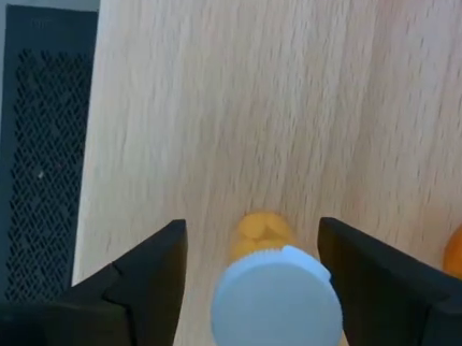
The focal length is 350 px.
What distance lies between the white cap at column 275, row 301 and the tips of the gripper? Approximately 3.8 centimeters.
